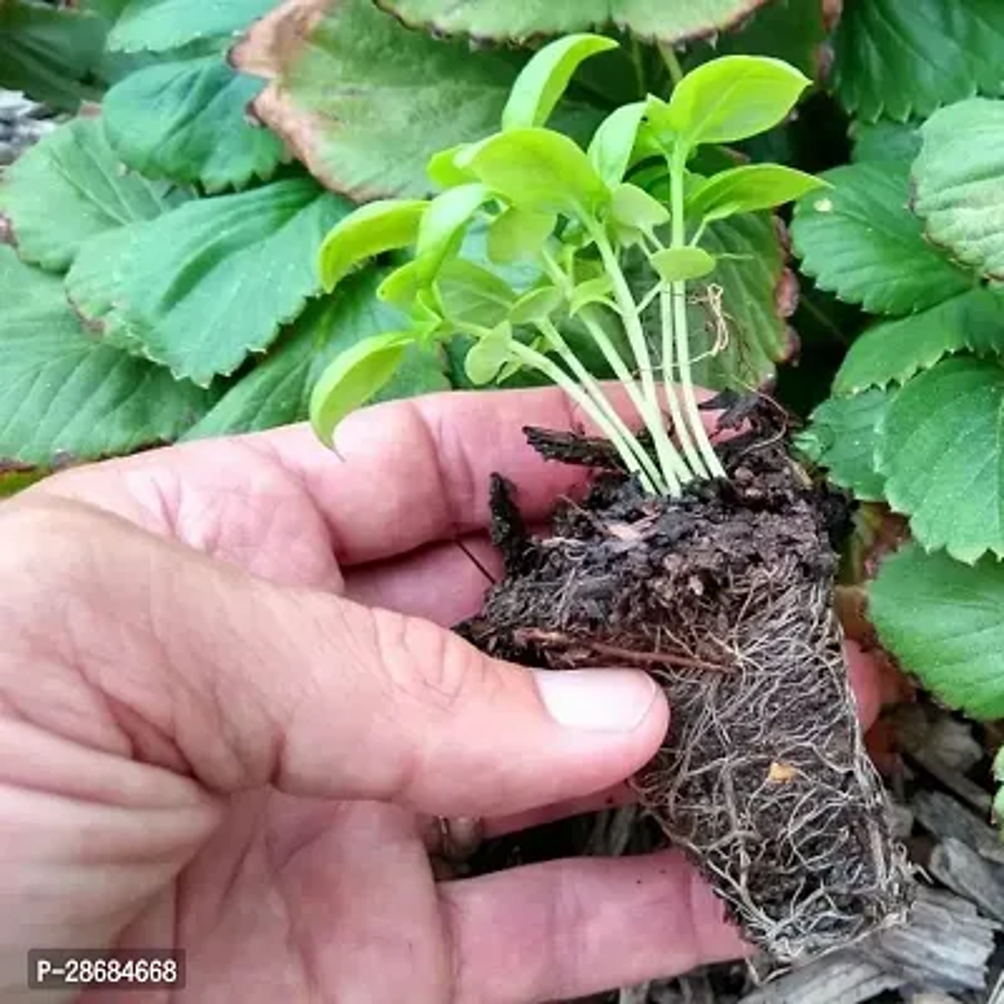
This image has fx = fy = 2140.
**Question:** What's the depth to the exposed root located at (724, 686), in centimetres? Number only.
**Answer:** 32.5

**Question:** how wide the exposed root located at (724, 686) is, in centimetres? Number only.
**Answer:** 3.9

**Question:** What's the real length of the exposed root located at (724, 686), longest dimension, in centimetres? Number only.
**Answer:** 7.9

